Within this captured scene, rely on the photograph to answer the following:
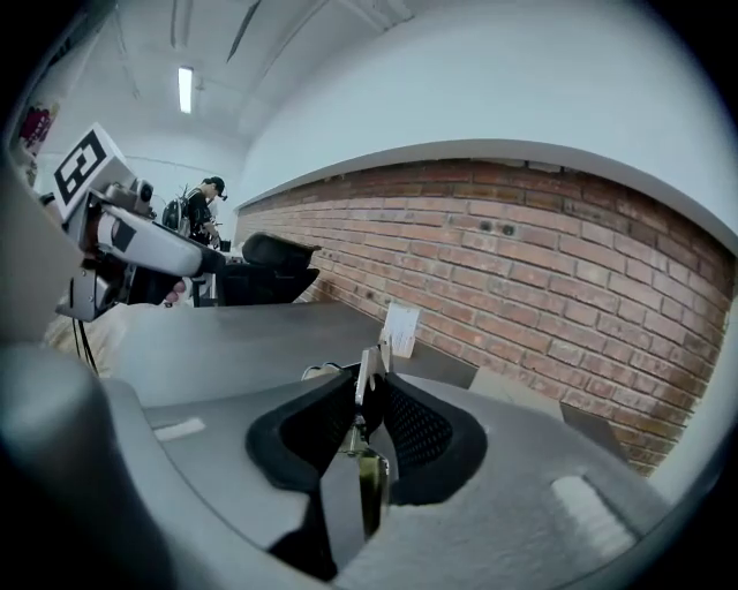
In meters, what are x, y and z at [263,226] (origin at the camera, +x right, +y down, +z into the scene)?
(-1.249, -0.754, 1.803)

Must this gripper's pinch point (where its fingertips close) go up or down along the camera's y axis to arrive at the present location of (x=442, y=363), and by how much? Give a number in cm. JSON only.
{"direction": "down", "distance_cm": 17.1}

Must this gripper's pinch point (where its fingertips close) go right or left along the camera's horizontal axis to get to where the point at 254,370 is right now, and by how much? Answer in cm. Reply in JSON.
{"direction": "left", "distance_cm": 21.9}

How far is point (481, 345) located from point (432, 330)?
0.17 m

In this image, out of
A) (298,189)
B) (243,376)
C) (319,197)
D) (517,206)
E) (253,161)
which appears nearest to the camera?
(243,376)

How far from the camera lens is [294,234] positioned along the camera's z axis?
4.113ft

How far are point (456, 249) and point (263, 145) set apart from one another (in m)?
2.87

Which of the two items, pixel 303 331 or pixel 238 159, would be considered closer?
pixel 303 331

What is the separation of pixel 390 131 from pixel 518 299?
0.74 metres

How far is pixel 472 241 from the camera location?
50.5cm

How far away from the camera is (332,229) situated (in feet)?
3.11

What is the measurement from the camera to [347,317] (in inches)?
27.18

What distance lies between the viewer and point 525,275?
40.6cm

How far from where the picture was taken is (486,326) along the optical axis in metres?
0.48

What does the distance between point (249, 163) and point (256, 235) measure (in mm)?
3118

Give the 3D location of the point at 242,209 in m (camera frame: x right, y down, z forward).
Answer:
(-2.532, -1.624, 2.849)

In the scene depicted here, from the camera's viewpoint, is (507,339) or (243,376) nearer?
(243,376)

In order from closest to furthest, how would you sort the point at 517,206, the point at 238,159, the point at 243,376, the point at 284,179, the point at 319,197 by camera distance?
the point at 243,376, the point at 517,206, the point at 319,197, the point at 284,179, the point at 238,159

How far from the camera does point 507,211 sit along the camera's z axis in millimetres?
427

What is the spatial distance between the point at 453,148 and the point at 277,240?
675mm

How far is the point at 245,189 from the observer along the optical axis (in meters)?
2.21

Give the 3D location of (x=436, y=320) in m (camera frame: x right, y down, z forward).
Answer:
(0.233, 0.107, 0.582)

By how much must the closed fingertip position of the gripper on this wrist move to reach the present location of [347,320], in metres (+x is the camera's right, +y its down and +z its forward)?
(-0.078, 0.065, 0.555)

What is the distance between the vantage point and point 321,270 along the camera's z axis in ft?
3.31

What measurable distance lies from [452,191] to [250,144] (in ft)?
13.96

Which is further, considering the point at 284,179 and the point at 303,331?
the point at 284,179

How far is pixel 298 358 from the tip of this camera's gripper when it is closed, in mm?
321
